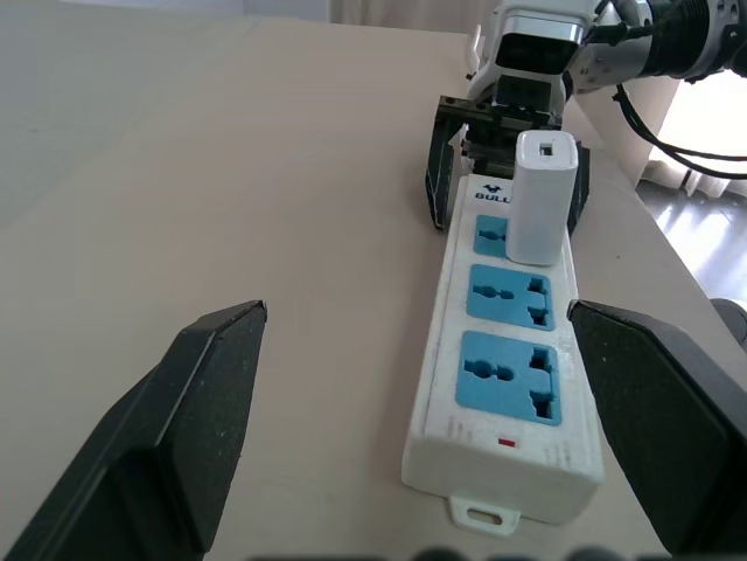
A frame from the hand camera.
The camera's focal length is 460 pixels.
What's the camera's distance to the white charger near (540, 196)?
roughly 18.0cm
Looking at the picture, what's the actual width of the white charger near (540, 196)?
roughly 2.3cm
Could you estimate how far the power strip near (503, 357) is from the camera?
roughly 16.0cm
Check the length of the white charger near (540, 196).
roughly 5.5cm
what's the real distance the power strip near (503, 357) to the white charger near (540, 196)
roughly 6.6cm
